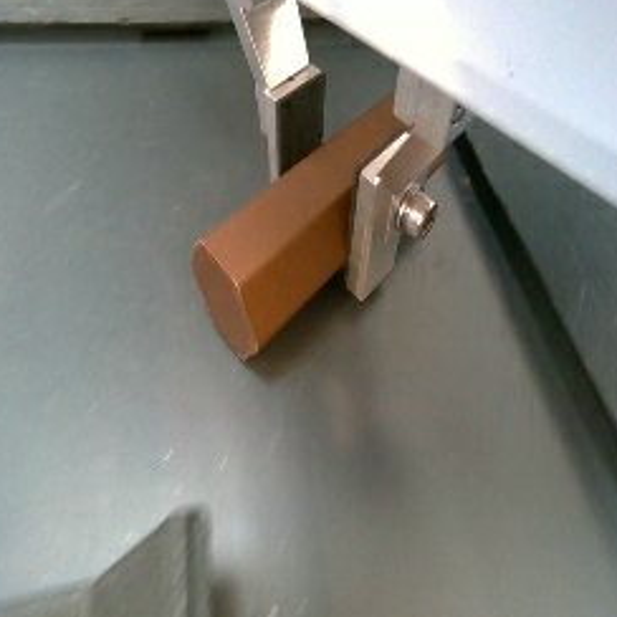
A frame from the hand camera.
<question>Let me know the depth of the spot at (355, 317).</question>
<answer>Roughly 14.3 cm</answer>
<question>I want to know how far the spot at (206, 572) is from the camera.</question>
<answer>Roughly 7.1 cm</answer>
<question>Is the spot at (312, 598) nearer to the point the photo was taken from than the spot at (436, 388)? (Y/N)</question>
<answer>Y</answer>
